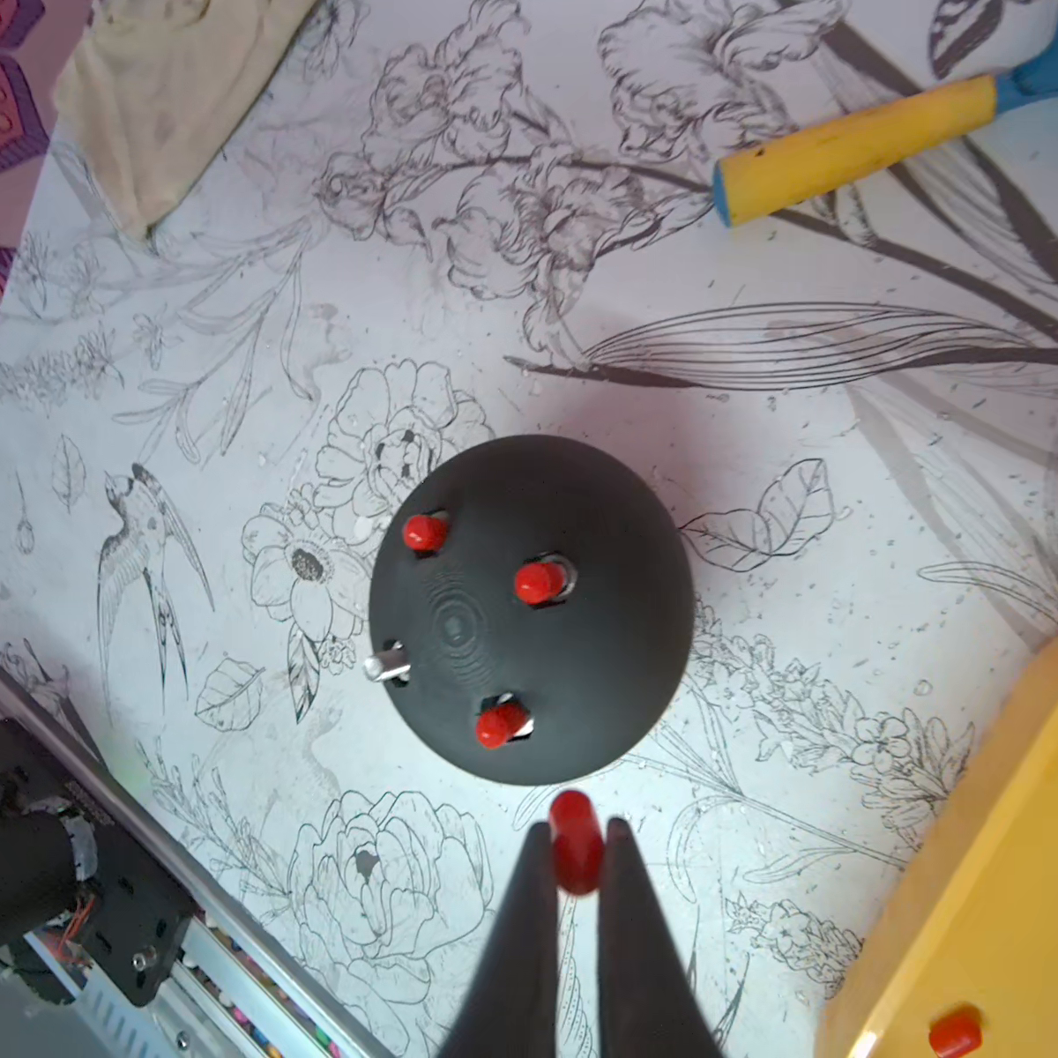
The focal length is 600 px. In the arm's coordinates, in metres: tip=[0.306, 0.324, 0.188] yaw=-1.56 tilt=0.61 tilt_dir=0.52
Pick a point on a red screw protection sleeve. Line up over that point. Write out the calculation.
Red screw protection sleeve: pixel (576, 844)
Spot straight below the gripper: (709, 666)
Offset right in the picture ≈ 0.001 m
Offset up in the picture ≈ 0.004 m
Picture right, in the arm's axes = (cos(yaw), sin(yaw)) = (cos(-1.56), sin(-1.56)) = (0.011, -1.000)
Picture up, in the arm's axes = (-sin(yaw), cos(yaw)) = (1.000, 0.011)
Move = offset right × picture right + offset up × picture up = 0.001 × (0.011, -1.000) + 0.004 × (1.000, 0.011) = (0.004, -0.001) m
Goal = tip + move = (0.306, 0.324) + (0.004, -0.001) = (0.310, 0.323) m
Distance to move = √(0.004² + (-0.001)²) = 0.004 m
Lined up to begin with (within 0.02 m)? 0.004 < 0.02, so yes
